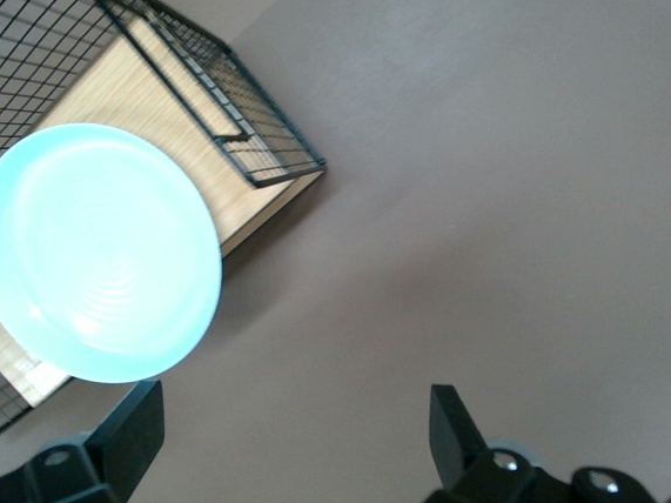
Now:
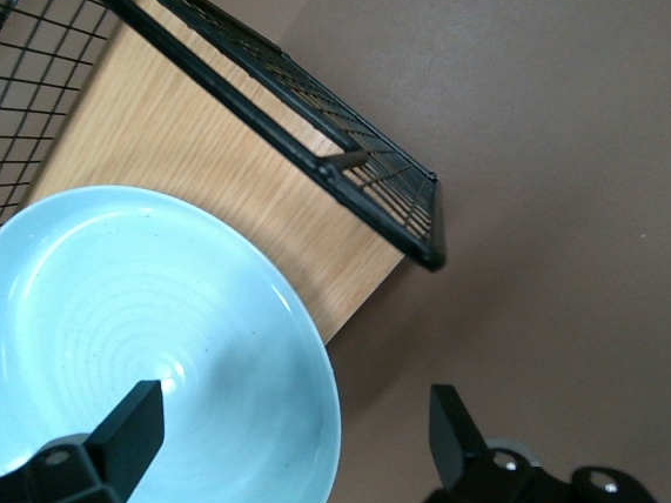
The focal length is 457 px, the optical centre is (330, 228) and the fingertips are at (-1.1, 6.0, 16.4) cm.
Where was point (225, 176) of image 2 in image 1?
[175, 133]
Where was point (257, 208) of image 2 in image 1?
[192, 156]
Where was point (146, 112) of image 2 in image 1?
[132, 84]
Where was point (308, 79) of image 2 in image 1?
[245, 75]
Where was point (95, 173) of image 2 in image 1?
[90, 116]
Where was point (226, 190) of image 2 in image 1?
[174, 142]
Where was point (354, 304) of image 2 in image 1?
[240, 222]
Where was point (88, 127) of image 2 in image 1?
[91, 86]
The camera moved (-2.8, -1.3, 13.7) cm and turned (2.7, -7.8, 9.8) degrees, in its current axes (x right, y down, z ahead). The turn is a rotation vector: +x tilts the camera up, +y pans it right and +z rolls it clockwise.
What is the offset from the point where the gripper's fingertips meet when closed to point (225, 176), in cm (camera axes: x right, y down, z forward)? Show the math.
Match in image 1: (175, 133)
Lens distortion: small
Corrected for the turn = (175, 133) rotated by (-2.7, 7.8, -9.8) degrees = (231, 180)
Parallax in x = 231 − 225 = 6 px, too small to triangulate
Depth by eye ≈ 18.9 cm
Right of the camera = (x − centre x) × depth / focal length = (225 − 330) × 18.9 / 457 = -4.3 cm
Down from the camera = (y − centre y) × depth / focal length = (176 − 228) × 18.9 / 457 = -2.2 cm
From the fingertips = (right, down, depth) − fingertips = (-4.3, -2.2, 18.9) − (-1.1, 6.0, 16.4) = (-3.2, -8.2, 2.5) cm
Between the fingers? no
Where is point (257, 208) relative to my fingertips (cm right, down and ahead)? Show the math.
Match in image 1: (192, 156)
Lens distortion: small
Corrected for the turn = (192, 156) rotated by (-2.7, 7.8, -9.8) degrees = (250, 198)
Parallax in y = 198 − 208 = -10 px
Pixels from centre = 198 − 228 = -30 px
Depth = (focal length × move down − pixels from centre × move ahead) / parallax = (457 × (-1.3) − (-30) × 13.7) / (-10) = (-594.1 − (-411)) / (-10) = -183.1 / (-10) = 18.3 cm
Right of the camera = (x − centre x) × depth / focal length = (257 − 330) × 18.3 / 457 = -2.9 cm
Down from the camera = (y − centre y) × depth / focal length = (208 − 228) × 18.3 / 457 = -0.8 cm
From the fingertips = (right, down, depth) − fingertips = (-2.9, -0.8, 18.3) − (-1.1, 6.0, 16.4) = (-1.8, -6.8, 1.9) cm
Between the fingers? no
